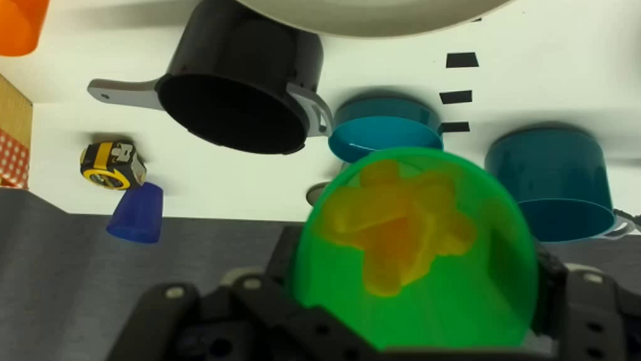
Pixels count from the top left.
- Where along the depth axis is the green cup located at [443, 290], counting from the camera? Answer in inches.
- Around 6.4 in
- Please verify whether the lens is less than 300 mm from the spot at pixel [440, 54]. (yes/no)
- No
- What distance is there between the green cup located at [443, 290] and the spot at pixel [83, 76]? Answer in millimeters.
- Around 432 mm
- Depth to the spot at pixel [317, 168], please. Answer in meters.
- Around 0.579 m
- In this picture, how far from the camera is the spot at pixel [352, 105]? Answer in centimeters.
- Around 42.8 cm
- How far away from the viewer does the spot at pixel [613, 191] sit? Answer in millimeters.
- Around 545 mm
